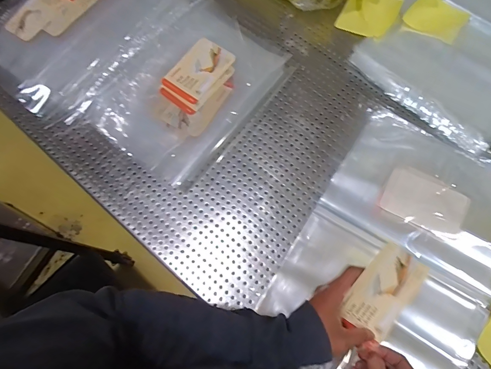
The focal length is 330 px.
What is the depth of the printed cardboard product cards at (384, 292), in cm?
42.3
